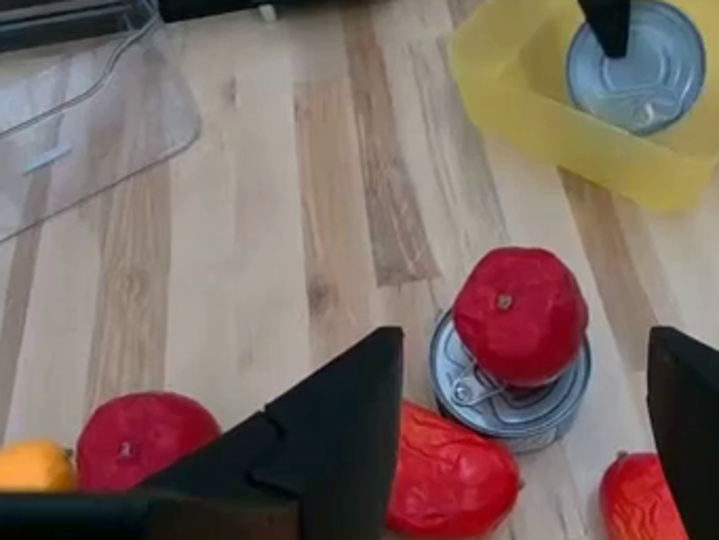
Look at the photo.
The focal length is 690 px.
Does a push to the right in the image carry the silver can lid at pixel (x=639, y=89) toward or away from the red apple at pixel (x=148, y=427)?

Away from

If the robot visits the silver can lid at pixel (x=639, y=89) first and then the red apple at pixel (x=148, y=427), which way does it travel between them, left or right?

Left

